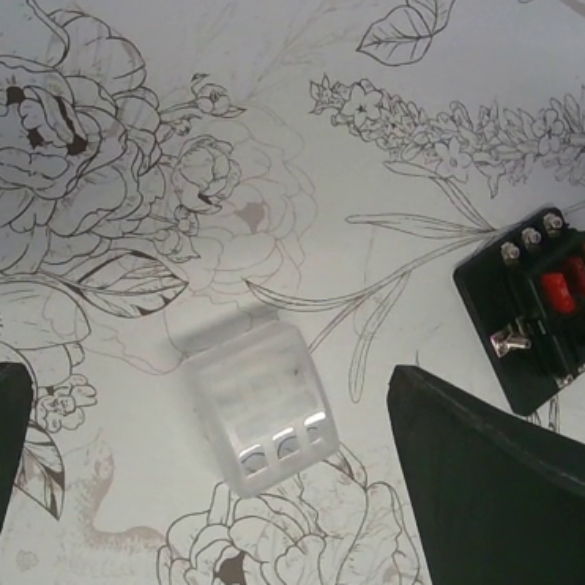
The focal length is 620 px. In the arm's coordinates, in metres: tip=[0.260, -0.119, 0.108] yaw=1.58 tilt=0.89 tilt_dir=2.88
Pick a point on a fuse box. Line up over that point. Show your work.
Fuse box: at (517, 316)
Spot straight below the gripper: (120, 340)
Gap right in the picture ≈ 0.191 m
Gap up in the picture ≈ 0.006 m
Picture right, in the arm's axes = (cos(yaw), sin(yaw)) = (cos(1.58), sin(1.58)) = (-0.009, 1.000)
Picture up, in the arm's axes = (-sin(yaw), cos(yaw)) = (-1.000, -0.009)
Move = gap right × picture right + gap up × picture up = 0.191 × (-0.009, 1.000) + 0.006 × (-1.000, -0.009) = (-0.008, 0.191) m
New position = tip + move = (0.260, -0.119) + (-0.008, 0.191) = (0.252, 0.072) m
Length of the move = √((-0.008)² + 0.191²) = 0.191 m
Lined up before the move (within 0.02 m)? 0.191 ≥ 0.02, so no
